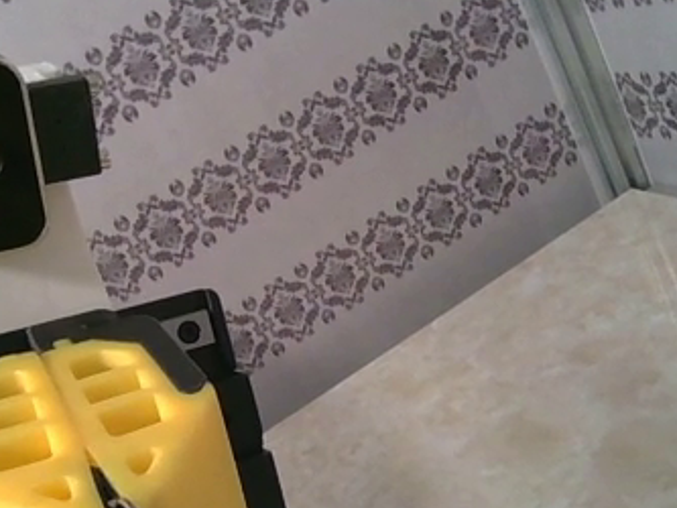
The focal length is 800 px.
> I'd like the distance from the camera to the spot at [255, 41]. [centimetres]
72.3
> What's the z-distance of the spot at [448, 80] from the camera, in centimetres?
79.2
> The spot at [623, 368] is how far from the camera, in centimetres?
58.7
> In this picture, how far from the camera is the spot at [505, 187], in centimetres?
83.8
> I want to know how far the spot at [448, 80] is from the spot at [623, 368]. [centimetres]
33.6
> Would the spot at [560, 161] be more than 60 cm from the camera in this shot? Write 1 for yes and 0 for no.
1
